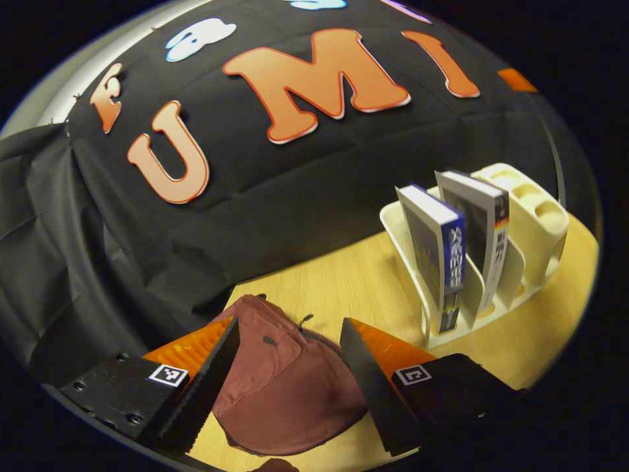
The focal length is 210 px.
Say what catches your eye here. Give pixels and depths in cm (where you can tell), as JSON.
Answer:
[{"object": "wooden table", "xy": [350, 288], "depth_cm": 48.2}, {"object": "blue-spined book", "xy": [442, 255]}, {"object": "cream bookshelf", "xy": [521, 236]}, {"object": "maroon schoolbag", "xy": [285, 387], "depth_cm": 23.6}, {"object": "white-spined book", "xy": [485, 226]}]

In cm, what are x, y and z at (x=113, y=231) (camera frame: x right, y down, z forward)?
(-72.8, -2.8, 50.6)

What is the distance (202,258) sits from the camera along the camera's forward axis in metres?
0.617

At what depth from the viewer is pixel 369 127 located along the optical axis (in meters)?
0.445

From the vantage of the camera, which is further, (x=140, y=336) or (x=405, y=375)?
(x=140, y=336)

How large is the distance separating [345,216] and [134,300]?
2.846ft

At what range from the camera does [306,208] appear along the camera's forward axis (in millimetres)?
568

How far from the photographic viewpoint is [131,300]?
1.812 ft

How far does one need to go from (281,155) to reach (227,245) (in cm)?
34.7

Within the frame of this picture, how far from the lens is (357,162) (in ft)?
1.624

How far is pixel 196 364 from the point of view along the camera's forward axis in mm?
73

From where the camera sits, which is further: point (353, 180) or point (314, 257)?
point (314, 257)

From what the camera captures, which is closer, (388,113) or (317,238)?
(388,113)

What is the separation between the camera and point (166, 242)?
569 millimetres

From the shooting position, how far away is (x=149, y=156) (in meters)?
0.403

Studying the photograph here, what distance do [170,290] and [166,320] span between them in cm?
17.0

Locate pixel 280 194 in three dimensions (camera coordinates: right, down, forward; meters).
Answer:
(-0.088, -0.125, 0.536)

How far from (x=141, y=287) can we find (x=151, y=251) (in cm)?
21.1
